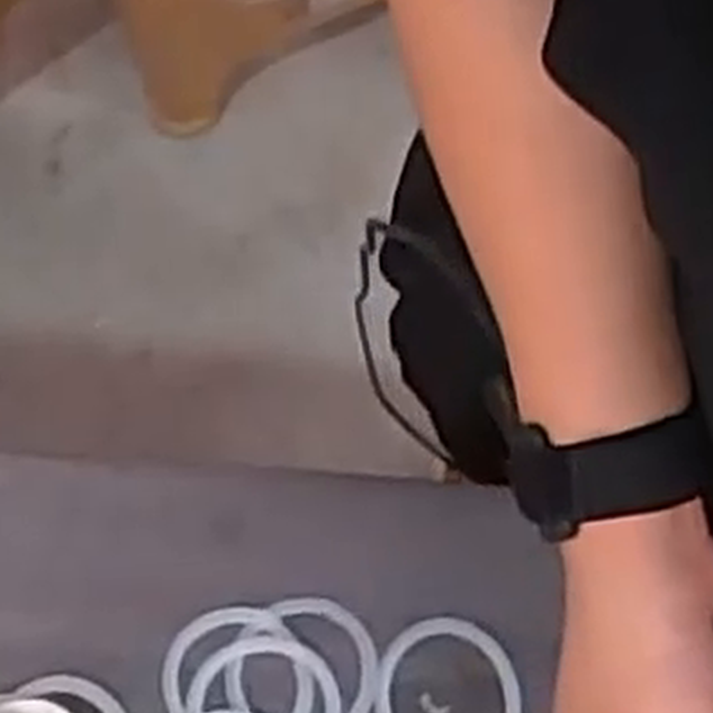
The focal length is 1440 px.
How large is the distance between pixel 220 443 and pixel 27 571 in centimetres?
80.5

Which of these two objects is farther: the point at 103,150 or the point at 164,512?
the point at 103,150

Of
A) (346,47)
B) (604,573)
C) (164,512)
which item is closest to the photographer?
(604,573)

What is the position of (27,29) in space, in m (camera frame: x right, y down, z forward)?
(-0.340, -0.337, 1.463)

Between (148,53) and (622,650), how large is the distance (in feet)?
3.05

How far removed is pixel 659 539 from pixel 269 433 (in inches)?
39.43

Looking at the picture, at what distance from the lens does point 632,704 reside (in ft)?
1.39

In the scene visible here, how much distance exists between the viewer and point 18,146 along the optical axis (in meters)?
1.42

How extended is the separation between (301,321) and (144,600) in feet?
2.66

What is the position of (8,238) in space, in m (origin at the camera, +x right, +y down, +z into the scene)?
(-0.339, -0.115, 1.396)

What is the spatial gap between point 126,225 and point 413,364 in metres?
0.54

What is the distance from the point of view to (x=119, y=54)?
142.8cm

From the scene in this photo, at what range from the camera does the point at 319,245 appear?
4.508 ft

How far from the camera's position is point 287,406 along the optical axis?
4.605 ft

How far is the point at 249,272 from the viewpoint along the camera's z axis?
1.36 metres

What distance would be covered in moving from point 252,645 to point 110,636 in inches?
2.29

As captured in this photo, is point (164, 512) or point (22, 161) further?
point (22, 161)

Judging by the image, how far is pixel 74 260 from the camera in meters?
1.39

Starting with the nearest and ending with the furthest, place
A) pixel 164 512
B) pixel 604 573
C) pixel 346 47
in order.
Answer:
pixel 604 573
pixel 164 512
pixel 346 47

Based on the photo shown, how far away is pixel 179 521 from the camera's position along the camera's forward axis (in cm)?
58.8

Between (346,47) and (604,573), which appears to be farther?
(346,47)

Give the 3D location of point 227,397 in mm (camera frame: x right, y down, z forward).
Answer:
(-123, 38, 1385)

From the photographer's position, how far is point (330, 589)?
1.916ft
